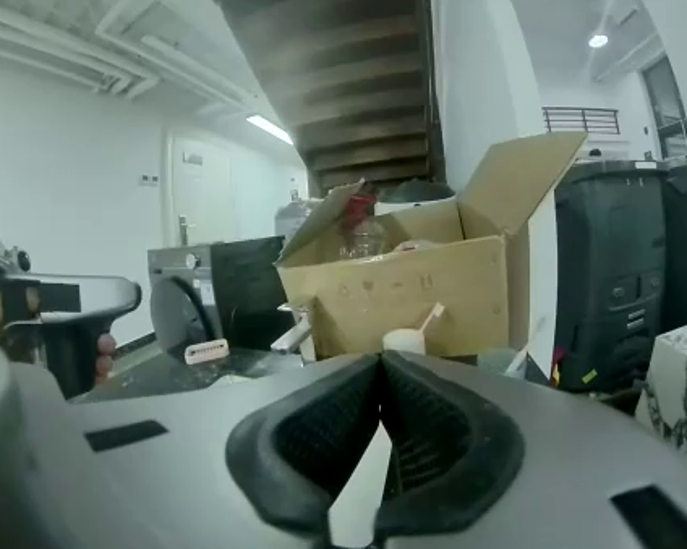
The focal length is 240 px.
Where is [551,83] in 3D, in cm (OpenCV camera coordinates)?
(462.6, -419.2, 320.1)

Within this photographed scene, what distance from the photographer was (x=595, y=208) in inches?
21.94

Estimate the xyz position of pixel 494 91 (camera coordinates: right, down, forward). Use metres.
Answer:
(0.523, -0.637, 0.603)

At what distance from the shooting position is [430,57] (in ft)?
3.91

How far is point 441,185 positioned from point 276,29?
1536 millimetres

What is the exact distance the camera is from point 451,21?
33.22 inches

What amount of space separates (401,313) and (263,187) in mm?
3679

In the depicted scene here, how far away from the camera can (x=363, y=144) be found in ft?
6.86

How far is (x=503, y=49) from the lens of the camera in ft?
1.50

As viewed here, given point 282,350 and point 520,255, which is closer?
point 282,350

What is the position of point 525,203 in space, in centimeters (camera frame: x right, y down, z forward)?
(35.3, -12.9, 38.0)

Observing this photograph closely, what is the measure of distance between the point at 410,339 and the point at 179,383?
22.06 inches

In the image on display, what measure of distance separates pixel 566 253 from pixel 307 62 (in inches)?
76.57

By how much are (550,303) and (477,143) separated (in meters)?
0.84

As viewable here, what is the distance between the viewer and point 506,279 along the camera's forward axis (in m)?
0.43

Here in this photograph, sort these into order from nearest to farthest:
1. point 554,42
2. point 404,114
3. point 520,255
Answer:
point 520,255 → point 404,114 → point 554,42

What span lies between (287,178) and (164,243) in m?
2.59

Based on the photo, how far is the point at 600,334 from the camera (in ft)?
2.04

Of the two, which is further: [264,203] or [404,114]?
[264,203]

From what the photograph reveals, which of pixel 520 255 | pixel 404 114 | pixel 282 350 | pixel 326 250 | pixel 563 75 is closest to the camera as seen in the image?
pixel 282 350

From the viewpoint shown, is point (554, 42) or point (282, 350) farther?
point (554, 42)

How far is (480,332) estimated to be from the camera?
484 mm

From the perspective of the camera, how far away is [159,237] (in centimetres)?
216.2
